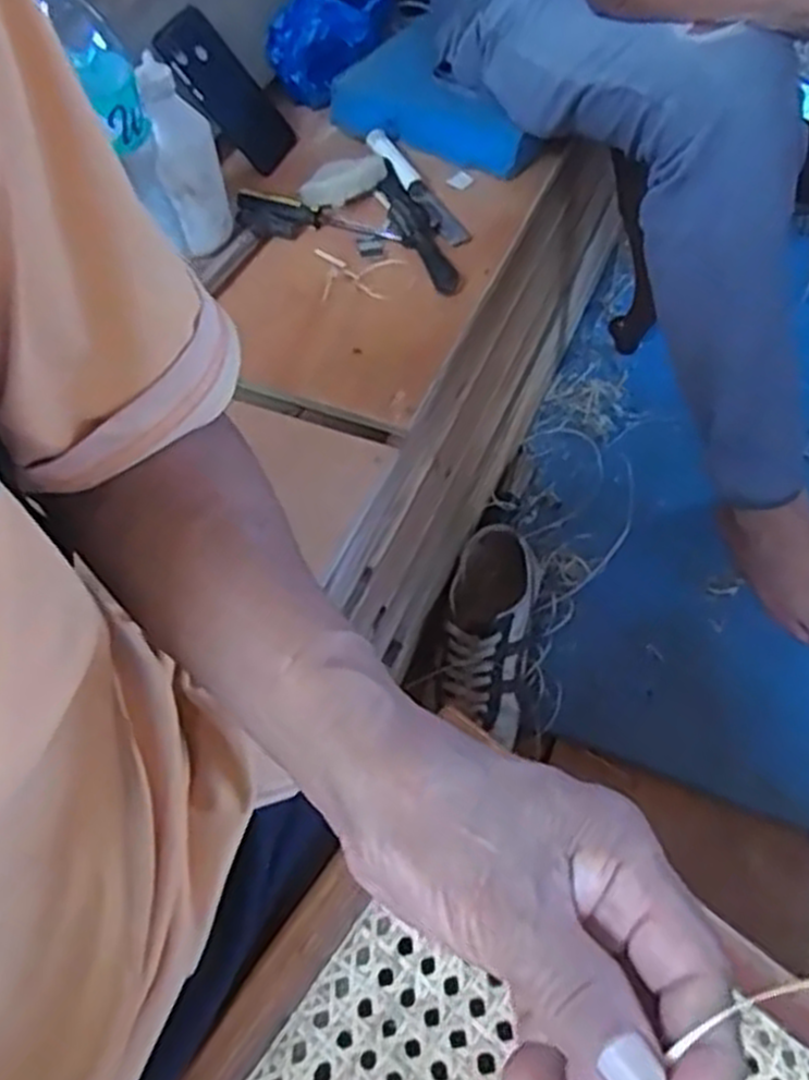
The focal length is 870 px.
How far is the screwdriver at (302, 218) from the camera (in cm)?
81.6
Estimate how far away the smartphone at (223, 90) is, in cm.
84.9
